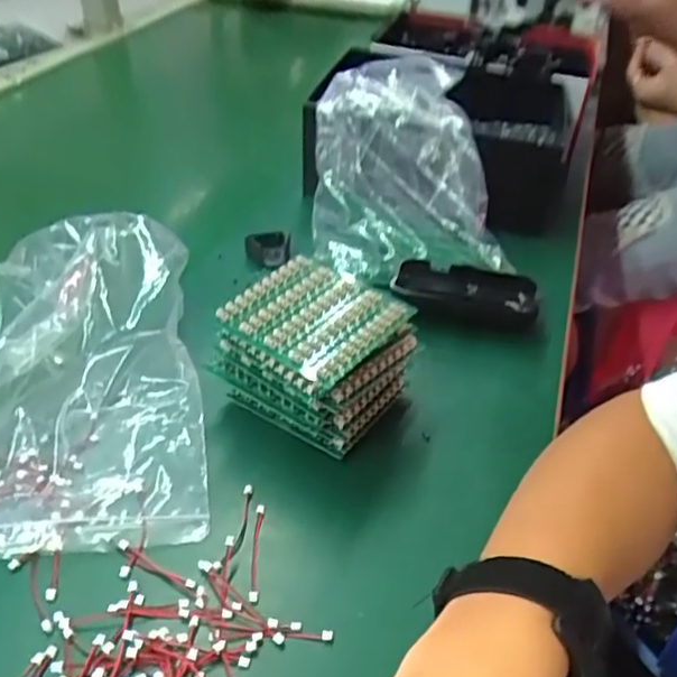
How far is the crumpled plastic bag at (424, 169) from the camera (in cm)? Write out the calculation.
Edge pixels: (388, 58), (388, 285)
True size ~ 19.3 cm
Size in pixels = 285 - 58 = 227 px
Focal length ~ 670 px
Depth = focal length * true size / size in pixels = 670 * 19.3 / 227 = 57.0 cm
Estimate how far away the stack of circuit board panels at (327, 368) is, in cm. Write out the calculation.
Edge pixels: (226, 302), (399, 396)
True size ~ 12.0 cm
Size in pixels = sqrt((399 - 226)**2 + (396 - 302)**2) = 197 px
Depth = focal length * true size / size in pixels = 670 * 12.0 / 197 = 40.8 cm
